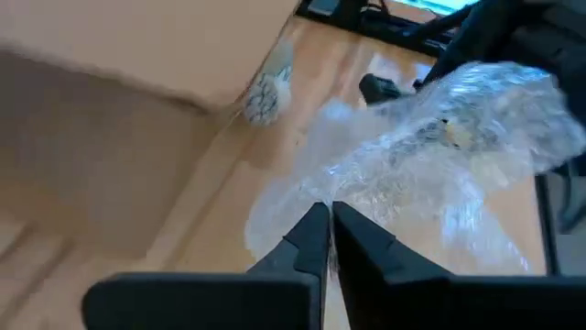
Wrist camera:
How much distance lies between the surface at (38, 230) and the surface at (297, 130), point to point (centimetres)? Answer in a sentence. A string stretched from the surface at (38, 230) to the surface at (297, 130) would measure 32.5 cm.
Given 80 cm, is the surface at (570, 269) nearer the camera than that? Yes
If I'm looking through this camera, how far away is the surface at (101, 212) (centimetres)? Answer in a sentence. The distance from the camera to the surface at (101, 212) comes out to 33.1 cm.
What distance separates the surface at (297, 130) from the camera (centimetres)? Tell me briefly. The depth at the surface at (297, 130) is 43.3 cm.
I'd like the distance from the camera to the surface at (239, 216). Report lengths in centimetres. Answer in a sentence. The surface at (239, 216) appears at a camera distance of 34.8 cm.
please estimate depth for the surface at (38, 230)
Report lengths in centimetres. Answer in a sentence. The surface at (38, 230) has a depth from the camera of 31.3 cm.
